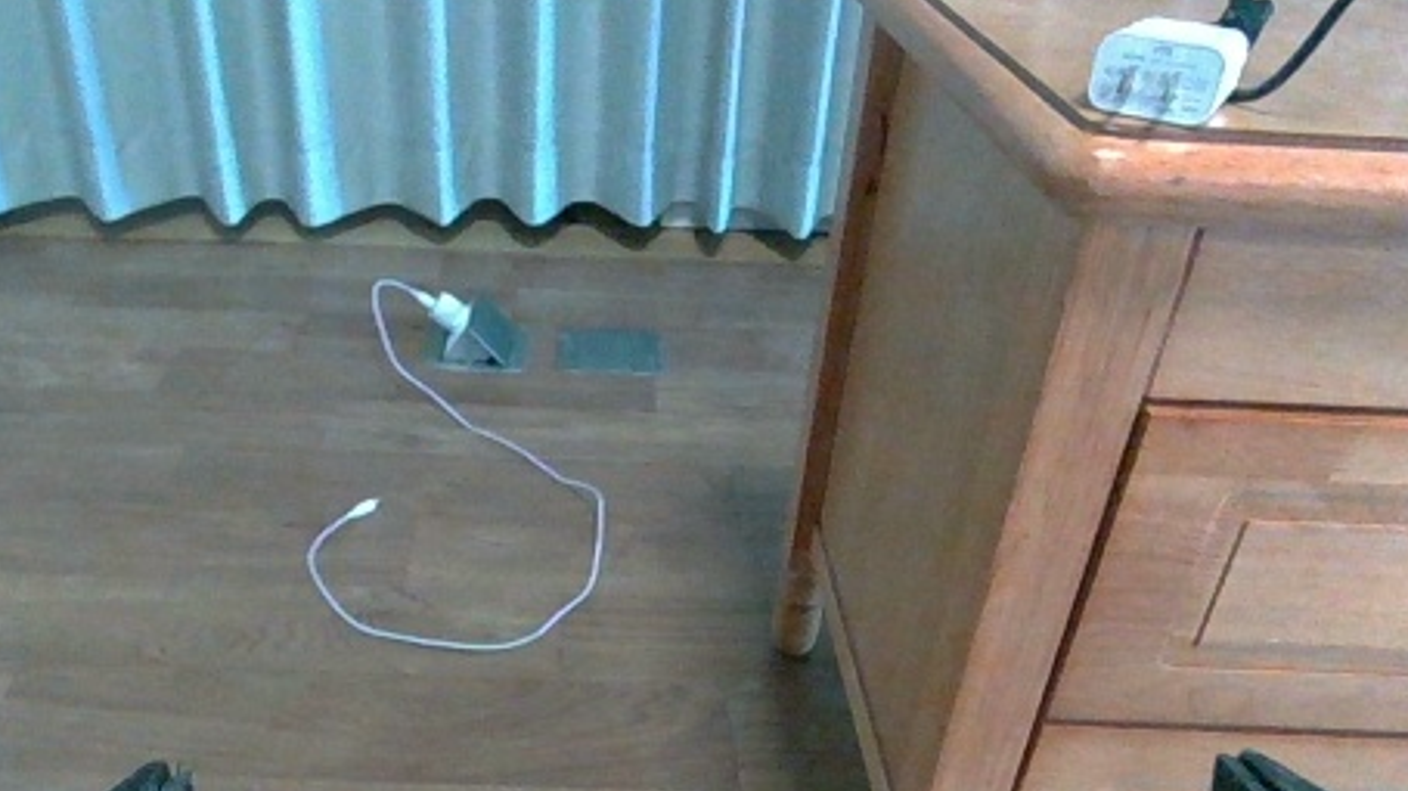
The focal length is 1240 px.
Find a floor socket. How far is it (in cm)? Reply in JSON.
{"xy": [609, 352], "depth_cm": 148.0}
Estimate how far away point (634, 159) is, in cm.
174.5
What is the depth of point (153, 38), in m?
1.630
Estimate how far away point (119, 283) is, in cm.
160.9
